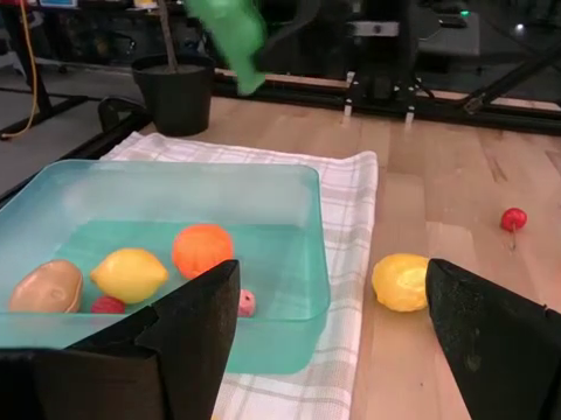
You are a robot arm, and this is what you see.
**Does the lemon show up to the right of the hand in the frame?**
No.

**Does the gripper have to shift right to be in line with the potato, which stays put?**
No.

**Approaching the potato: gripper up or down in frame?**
Down.

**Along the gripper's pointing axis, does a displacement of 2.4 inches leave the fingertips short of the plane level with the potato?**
Yes.

